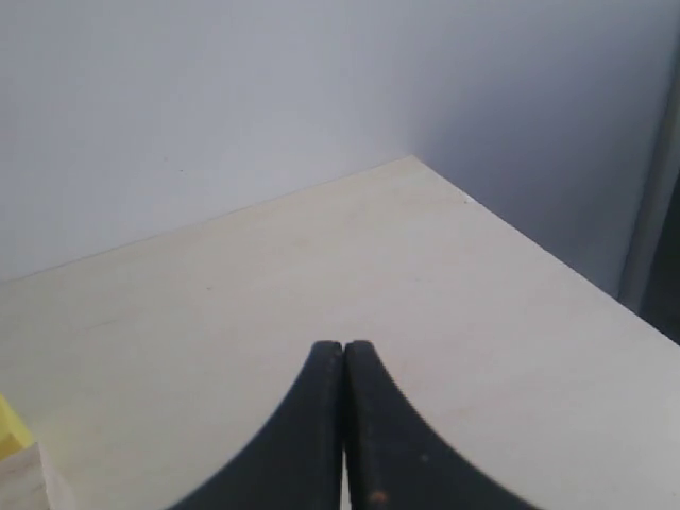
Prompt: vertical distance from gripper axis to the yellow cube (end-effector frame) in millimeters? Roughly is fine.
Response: down: 207

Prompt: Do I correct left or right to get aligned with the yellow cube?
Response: left

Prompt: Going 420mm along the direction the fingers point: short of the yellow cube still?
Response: No.

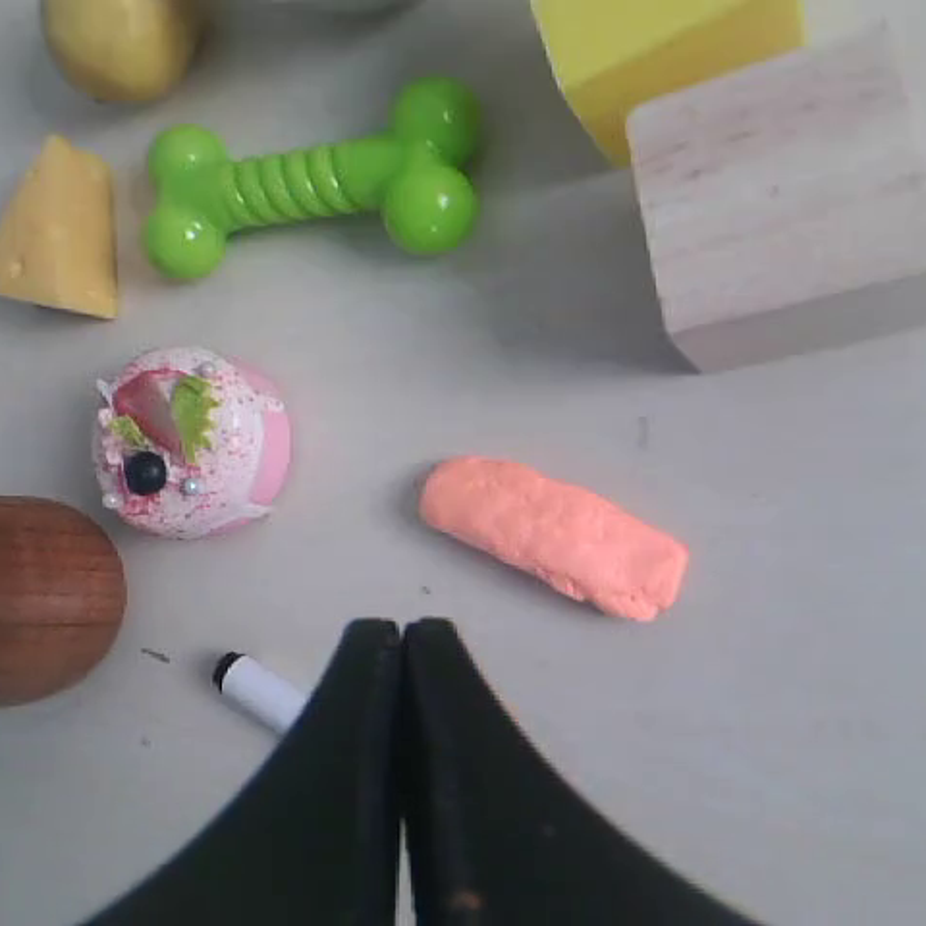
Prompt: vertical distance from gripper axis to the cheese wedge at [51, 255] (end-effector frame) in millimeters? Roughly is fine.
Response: up: 6

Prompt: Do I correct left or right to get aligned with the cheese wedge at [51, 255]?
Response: left

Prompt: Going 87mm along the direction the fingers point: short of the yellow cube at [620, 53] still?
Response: Yes.

